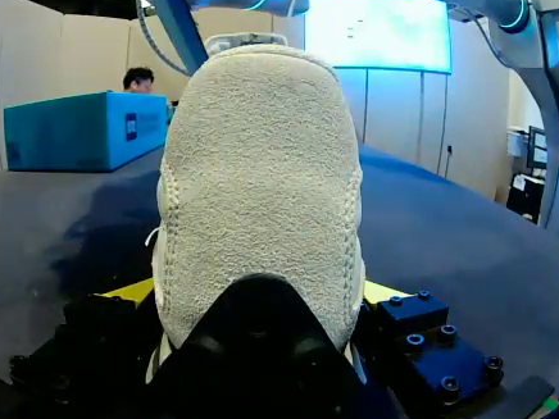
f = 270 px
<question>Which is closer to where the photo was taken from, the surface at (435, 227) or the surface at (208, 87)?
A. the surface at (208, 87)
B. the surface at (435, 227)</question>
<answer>A. the surface at (208, 87)</answer>
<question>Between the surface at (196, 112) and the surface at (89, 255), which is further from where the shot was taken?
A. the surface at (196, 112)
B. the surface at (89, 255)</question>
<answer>B. the surface at (89, 255)</answer>
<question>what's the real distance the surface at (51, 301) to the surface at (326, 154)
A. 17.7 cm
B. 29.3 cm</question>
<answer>A. 17.7 cm</answer>
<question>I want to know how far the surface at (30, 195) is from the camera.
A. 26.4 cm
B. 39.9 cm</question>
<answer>A. 26.4 cm</answer>
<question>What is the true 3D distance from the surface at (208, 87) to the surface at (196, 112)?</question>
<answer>1.0 cm</answer>
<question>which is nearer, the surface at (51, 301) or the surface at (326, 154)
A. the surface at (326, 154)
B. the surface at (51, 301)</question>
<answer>A. the surface at (326, 154)</answer>
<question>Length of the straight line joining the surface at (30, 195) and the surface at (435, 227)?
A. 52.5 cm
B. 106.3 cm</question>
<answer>A. 52.5 cm</answer>
